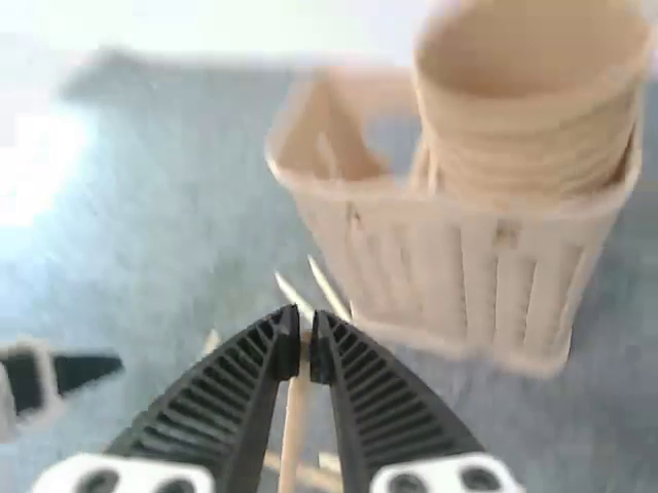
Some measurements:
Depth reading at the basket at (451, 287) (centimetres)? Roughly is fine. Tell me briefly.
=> Somewhere near 24 centimetres.
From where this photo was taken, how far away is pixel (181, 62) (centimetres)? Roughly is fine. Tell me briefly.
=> The camera is 57 centimetres from pixel (181, 62).
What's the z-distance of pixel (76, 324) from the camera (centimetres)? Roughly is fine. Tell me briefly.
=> I'd estimate 39 centimetres.
